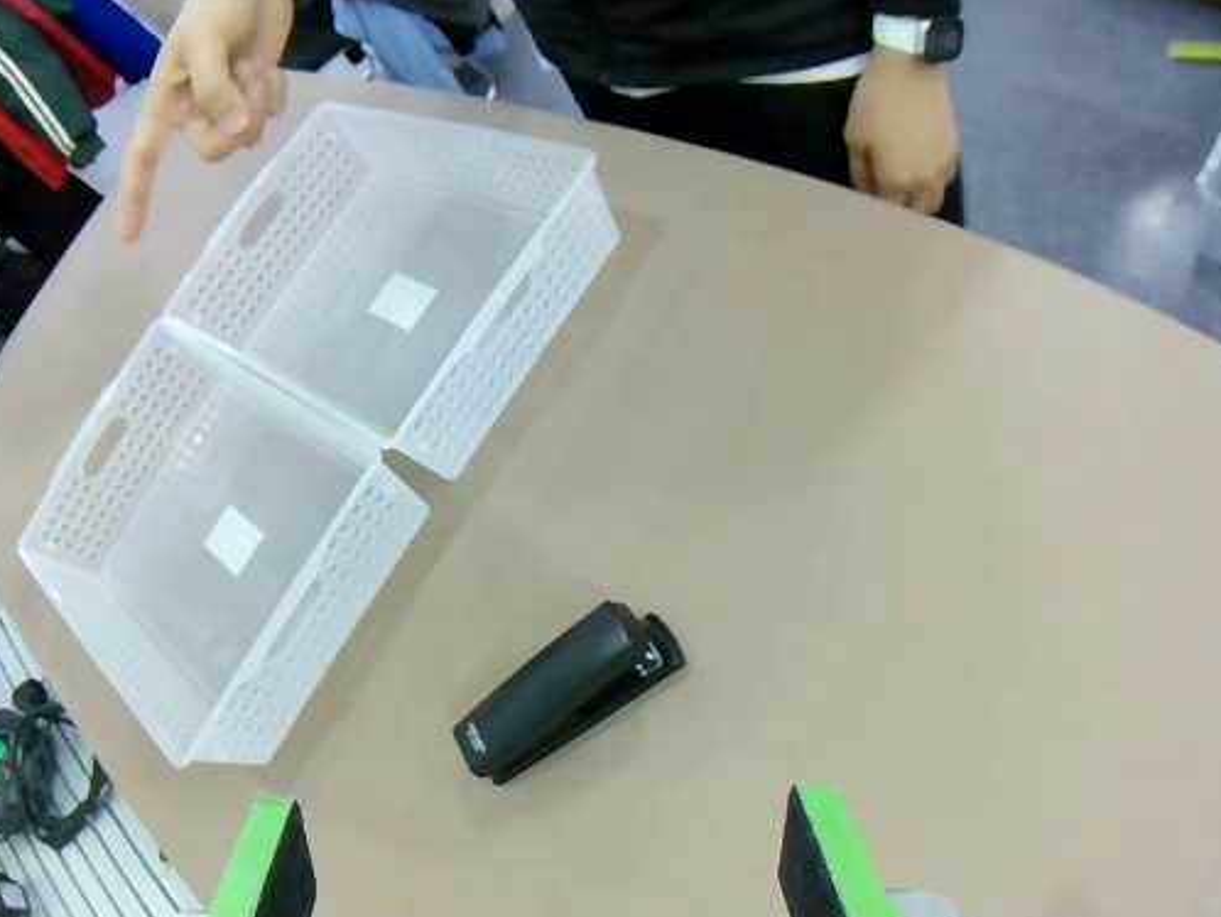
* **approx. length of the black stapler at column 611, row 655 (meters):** 0.119
